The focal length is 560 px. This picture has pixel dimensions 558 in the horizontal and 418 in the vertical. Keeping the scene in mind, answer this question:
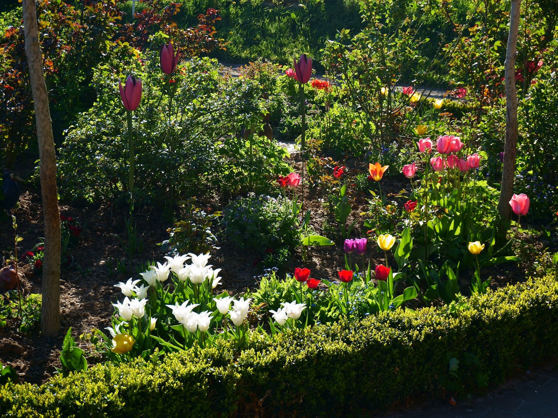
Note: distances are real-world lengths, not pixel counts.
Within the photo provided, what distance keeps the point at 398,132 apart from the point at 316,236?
3093 mm

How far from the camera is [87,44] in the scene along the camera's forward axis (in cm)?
693

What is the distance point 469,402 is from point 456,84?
235 inches

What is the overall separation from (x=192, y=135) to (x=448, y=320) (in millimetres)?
3240

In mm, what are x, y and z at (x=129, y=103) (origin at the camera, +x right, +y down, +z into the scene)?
(-1238, -873, 4672)

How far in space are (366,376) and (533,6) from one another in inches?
227

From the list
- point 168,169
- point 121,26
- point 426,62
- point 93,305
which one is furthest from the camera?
point 426,62

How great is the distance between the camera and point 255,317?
4.02m

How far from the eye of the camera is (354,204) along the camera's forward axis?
20.3 ft

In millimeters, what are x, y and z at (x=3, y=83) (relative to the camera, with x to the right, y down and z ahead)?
(-2847, -1295, 5843)

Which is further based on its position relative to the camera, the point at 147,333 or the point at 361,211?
the point at 361,211

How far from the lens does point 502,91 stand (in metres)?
7.60

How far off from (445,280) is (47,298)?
3098 mm

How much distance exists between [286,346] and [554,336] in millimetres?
2047

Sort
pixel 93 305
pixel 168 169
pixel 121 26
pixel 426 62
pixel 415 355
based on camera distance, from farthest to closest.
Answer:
pixel 426 62
pixel 121 26
pixel 168 169
pixel 93 305
pixel 415 355

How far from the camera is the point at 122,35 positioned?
8334 millimetres

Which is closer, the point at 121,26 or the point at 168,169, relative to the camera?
the point at 168,169

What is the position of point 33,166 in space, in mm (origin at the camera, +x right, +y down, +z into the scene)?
(-2799, -483, 6436)

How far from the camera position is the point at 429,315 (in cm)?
366

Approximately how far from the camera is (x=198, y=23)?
15012 mm

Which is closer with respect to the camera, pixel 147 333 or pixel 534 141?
pixel 147 333

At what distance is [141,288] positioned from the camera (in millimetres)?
3576

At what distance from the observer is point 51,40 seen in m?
6.10
